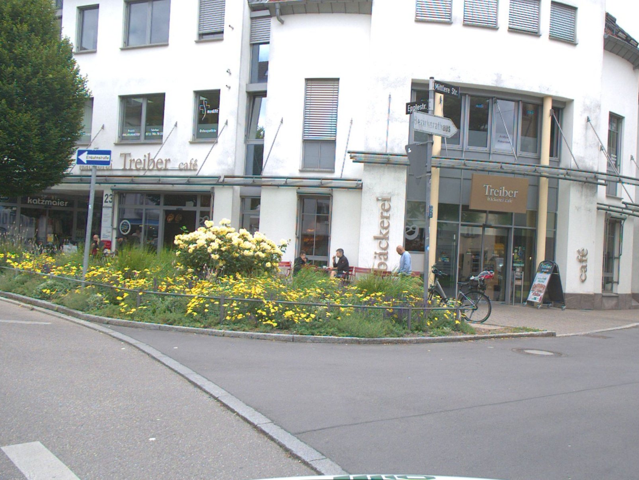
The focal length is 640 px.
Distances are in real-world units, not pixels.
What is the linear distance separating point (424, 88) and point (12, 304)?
12590 millimetres

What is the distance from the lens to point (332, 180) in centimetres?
1819

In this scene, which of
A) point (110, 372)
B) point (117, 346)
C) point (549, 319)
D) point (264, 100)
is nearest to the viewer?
point (110, 372)

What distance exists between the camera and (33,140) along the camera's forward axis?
17.8 m

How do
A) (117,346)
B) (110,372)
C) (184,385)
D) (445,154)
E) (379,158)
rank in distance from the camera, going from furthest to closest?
1. (445,154)
2. (379,158)
3. (117,346)
4. (110,372)
5. (184,385)

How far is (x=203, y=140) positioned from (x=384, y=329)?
1307 centimetres

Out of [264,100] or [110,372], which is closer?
[110,372]

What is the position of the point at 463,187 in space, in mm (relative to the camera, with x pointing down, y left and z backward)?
(-1507, -4396, -19446)

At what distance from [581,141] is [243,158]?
35.6 ft

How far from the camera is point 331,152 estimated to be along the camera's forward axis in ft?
64.5

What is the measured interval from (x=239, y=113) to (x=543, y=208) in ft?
32.9

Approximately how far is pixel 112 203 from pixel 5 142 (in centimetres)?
602

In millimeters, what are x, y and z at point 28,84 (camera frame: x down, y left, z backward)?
(-3936, 7706, -17488)

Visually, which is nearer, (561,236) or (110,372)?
(110,372)

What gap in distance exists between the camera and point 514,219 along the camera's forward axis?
19710 mm

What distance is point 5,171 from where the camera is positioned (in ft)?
59.2

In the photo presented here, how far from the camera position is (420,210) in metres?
19.4

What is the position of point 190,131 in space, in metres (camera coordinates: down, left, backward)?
(-3.45, 4.28, -21.69)

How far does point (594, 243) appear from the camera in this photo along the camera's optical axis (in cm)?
2041

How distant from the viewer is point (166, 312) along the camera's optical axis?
32.9 feet

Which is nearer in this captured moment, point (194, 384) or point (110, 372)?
point (194, 384)

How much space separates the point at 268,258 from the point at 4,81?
8761 millimetres

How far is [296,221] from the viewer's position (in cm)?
1988
